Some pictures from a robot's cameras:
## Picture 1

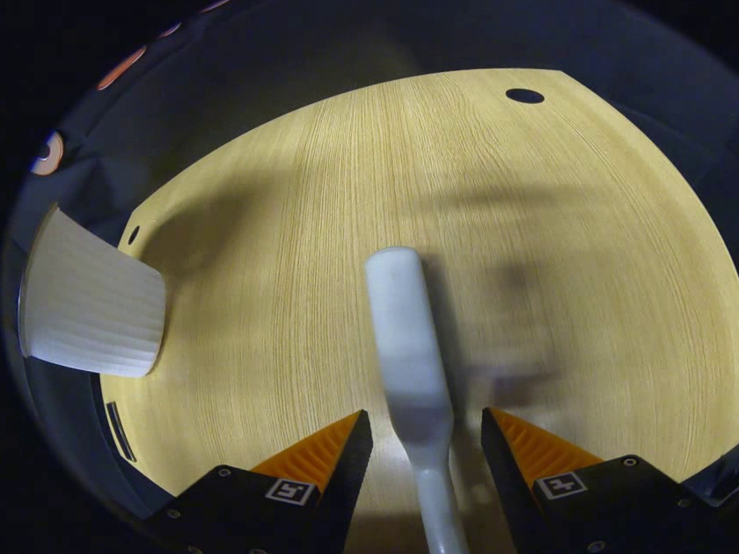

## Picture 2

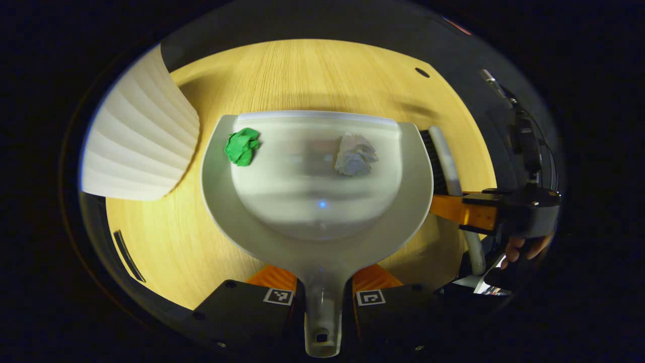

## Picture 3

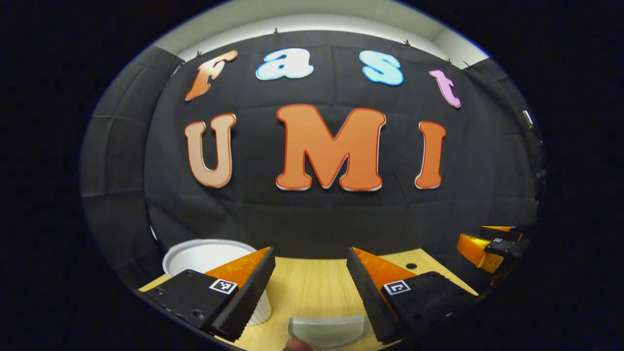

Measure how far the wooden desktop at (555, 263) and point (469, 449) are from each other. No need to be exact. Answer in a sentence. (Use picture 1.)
The actual distance between the wooden desktop at (555, 263) and point (469, 449) is close to 169 mm.
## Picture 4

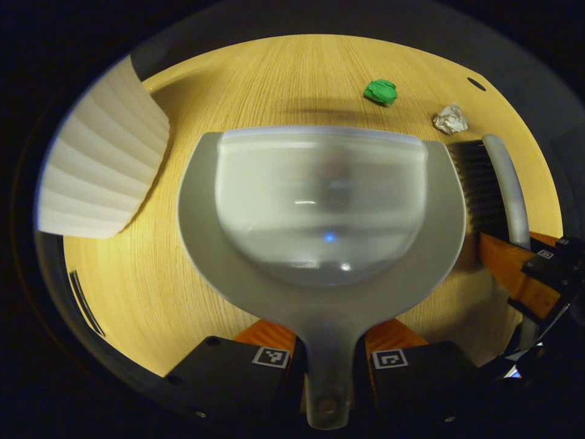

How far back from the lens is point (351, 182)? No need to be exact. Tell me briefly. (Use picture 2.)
Point (351, 182) is at a depth of 160 mm.
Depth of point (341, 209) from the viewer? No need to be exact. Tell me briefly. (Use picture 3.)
Point (341, 209) is at a depth of 330 mm.
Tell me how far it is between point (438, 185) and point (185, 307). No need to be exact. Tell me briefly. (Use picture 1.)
Straight-line distance, point (438, 185) to point (185, 307): 329 mm.
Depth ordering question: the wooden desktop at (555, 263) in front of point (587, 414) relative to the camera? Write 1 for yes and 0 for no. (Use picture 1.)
0
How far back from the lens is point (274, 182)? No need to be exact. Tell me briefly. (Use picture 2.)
The picture puts point (274, 182) at a depth of 154 mm.
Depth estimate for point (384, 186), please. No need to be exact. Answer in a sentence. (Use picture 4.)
From the look of it, point (384, 186) is 147 mm from the camera.
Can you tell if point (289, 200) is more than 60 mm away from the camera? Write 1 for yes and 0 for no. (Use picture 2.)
1
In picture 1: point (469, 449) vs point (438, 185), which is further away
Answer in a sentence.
When point (469, 449) and point (438, 185) are compared by camera distance, the farther is point (438, 185).
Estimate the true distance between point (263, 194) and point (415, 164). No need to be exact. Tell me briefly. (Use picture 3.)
The estimated distance from point (415, 164) to point (263, 194) is 360 mm.
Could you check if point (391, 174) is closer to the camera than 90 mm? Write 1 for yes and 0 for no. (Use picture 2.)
0
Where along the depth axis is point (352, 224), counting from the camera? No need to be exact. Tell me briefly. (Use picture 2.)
The z-distance from the camera to point (352, 224) is 148 mm.
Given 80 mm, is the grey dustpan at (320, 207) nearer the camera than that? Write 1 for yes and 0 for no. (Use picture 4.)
0
